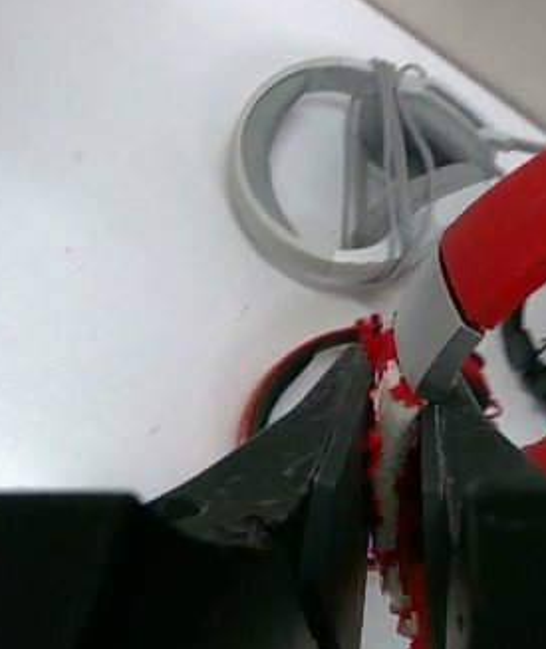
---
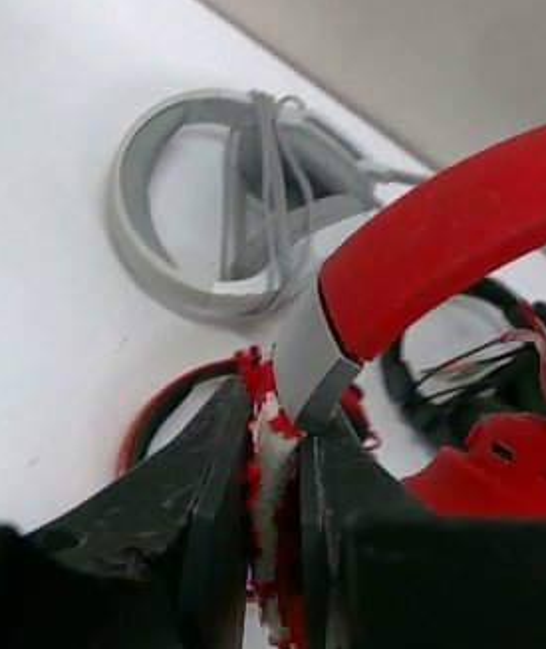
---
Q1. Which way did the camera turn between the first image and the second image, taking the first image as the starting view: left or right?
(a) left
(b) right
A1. b

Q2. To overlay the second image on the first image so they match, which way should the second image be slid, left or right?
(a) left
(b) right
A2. b

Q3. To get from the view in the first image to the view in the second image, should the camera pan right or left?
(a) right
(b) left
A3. a

